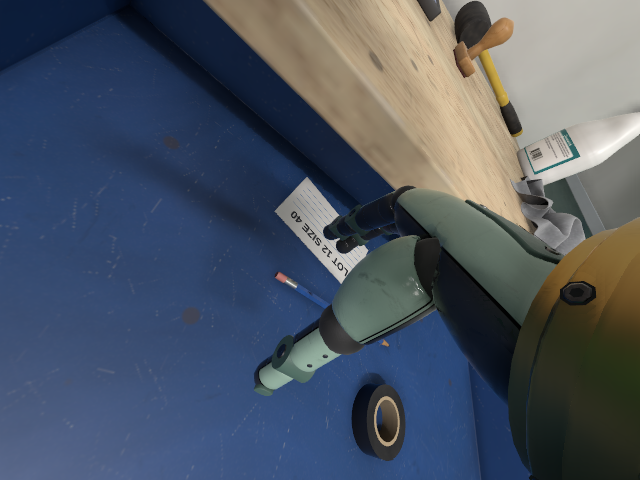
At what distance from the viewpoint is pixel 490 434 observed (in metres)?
0.38

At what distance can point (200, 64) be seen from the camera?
268mm

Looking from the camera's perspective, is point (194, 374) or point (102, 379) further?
point (194, 374)

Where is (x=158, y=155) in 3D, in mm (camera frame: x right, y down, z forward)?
(-129, -68, 211)

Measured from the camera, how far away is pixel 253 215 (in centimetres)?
25.4

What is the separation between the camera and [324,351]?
0.10 m

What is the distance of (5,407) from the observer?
0.410ft

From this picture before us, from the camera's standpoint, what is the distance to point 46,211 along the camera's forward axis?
156 mm

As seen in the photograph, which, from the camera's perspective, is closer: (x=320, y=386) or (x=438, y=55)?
(x=320, y=386)

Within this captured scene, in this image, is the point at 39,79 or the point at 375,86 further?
the point at 39,79

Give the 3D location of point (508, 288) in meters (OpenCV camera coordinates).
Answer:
(0.038, 0.010, 0.053)

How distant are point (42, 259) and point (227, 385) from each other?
137 millimetres

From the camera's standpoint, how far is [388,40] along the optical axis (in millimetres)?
200

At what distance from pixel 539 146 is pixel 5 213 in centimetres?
76.8

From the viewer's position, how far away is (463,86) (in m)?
0.39

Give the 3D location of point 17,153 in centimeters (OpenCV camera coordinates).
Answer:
(-17.9, -5.1, 15.6)

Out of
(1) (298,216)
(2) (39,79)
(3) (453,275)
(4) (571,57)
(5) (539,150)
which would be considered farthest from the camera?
(4) (571,57)

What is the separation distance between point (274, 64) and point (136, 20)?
19.0 cm

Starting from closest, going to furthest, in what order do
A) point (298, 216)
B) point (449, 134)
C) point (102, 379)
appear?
1. point (102, 379)
2. point (449, 134)
3. point (298, 216)

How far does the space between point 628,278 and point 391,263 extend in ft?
0.16

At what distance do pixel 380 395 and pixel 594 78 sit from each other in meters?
0.93

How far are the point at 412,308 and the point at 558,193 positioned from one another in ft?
3.98

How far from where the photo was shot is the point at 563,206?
38.74 inches
